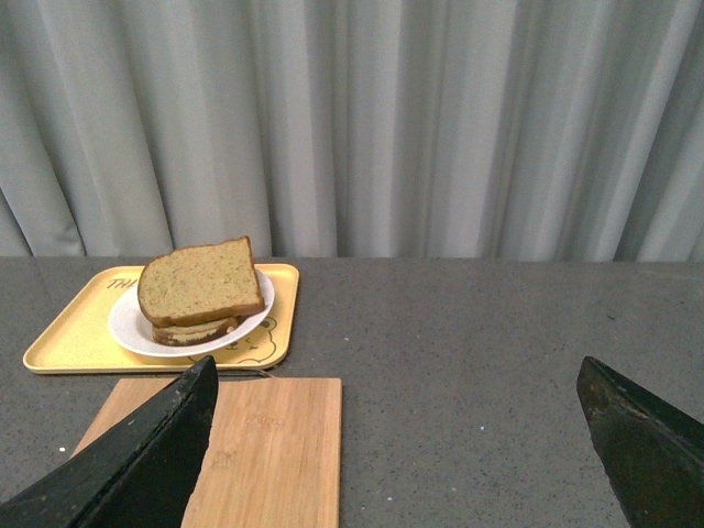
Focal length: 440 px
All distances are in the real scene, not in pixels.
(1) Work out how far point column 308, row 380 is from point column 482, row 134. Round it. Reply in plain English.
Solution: About 17 in apart.
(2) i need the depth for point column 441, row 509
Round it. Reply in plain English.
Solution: It's about 14 in away.
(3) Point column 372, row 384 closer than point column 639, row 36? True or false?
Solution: True.
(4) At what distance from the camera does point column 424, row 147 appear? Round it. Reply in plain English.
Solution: 27 in.
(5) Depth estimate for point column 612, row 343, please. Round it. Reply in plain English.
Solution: 21 in from the camera.
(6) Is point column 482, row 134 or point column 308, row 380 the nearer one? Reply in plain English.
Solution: It looks like point column 308, row 380 is nearer.
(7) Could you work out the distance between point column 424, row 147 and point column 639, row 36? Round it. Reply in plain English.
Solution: It comes to 13 in.
